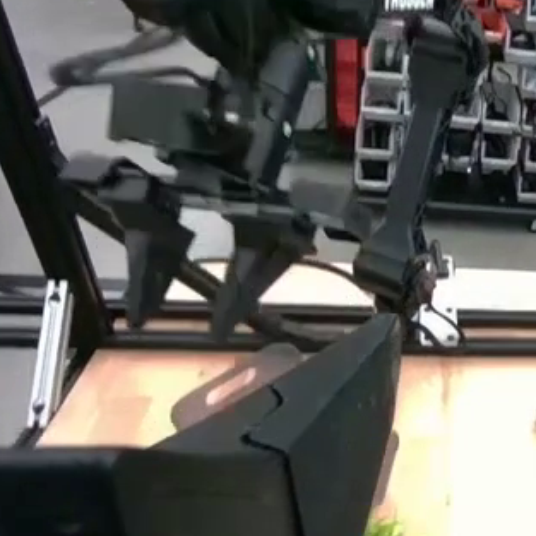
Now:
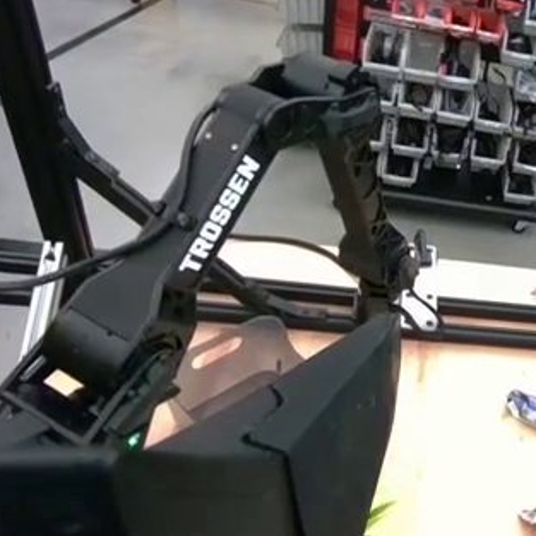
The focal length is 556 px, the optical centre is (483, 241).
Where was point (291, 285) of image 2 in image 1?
[305, 307]
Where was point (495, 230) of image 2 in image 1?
[511, 232]
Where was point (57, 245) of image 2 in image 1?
[61, 285]
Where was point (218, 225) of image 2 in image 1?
moved
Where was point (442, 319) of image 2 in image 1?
[463, 332]
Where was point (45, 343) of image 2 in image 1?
moved
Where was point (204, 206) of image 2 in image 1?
moved
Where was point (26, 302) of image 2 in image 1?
[35, 344]
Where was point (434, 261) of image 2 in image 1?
[451, 271]
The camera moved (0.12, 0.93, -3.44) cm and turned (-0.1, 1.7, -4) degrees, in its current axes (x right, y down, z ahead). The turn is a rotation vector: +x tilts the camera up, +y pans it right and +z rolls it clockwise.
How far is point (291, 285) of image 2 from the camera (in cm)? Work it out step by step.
In image 1: (305, 307)
Lens distortion: small
Without the rotation = (305, 307) rotated by (0.1, -1.7, 4) degrees = (282, 293)
Shift in x = 282 - 291 = -9 px, too small to triangulate
Depth by eye ≈ 77.0 cm
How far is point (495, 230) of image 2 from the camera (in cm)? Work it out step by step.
In image 1: (511, 232)
Lens distortion: small
Without the rotation = (511, 232) rotated by (0.1, -1.7, 4) degrees = (495, 232)
Shift in y = 232 - 230 = 2 px, too small to triangulate
Depth by eye ≈ 255.1 cm
